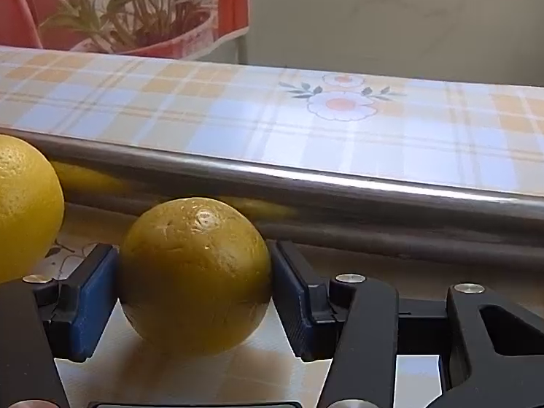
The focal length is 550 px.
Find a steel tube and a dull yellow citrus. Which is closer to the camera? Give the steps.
Steel tube: at (438, 208), depth: about 17.3 cm
Dull yellow citrus: at (194, 266), depth: about 12.0 cm
Comparison: 12.0 < 17.3
Closer to the camera: dull yellow citrus
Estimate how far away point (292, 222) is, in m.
0.19
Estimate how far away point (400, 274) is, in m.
0.18
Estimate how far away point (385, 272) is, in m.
0.18
